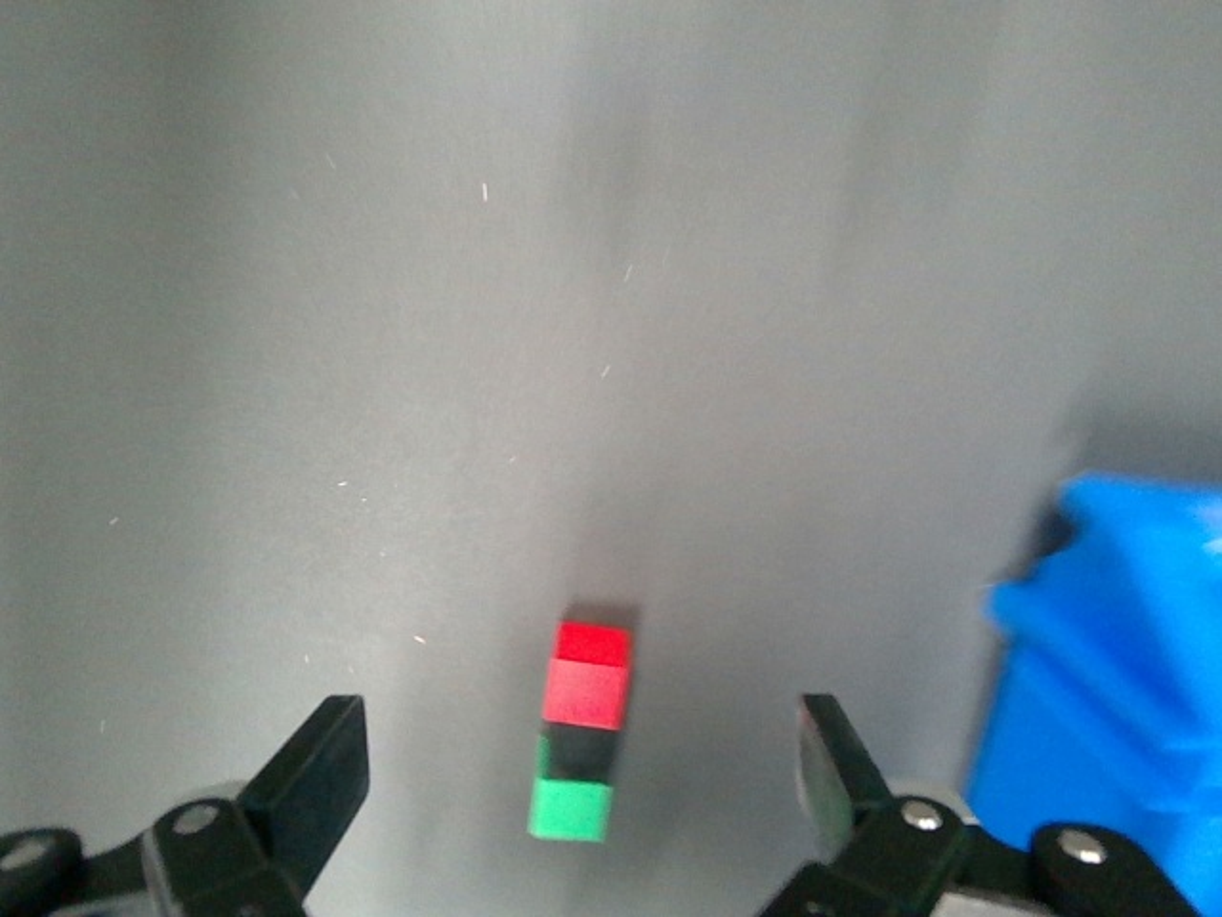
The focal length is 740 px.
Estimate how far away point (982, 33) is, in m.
0.31
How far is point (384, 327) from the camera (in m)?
0.32
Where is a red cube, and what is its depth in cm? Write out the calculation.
Pixel: (592, 658)
Edge pixels: (581, 724), (596, 626)
Size in the image = sqrt((596 - 581)**2 + (724 - 626)**2) = 99 px
True size ~ 4.6 cm
Distance from the camera = focal length * true size / size in the image = 740 * 4.6 / 99 = 34.4 cm
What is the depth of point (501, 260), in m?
0.32
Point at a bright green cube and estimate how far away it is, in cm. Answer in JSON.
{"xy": [569, 810], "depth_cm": 35.6}
